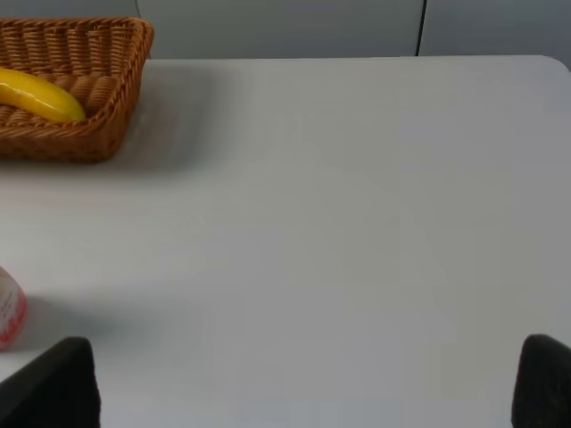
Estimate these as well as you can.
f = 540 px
The distance of the surface at (326, 32) from the surface at (212, 20) is about 15 cm.
For the surface at (443, 347) versus the surface at (169, 250), the deeper object is the surface at (169, 250).
The surface at (326, 32) is more remote from the camera than the surface at (25, 157) by 18 cm.
Comparing how far the surface at (212, 20) and the surface at (190, 399) are from the camera, the nearer is the surface at (190, 399).
Relative to the camera, the surface at (77, 298) sits at a depth of 43 cm.
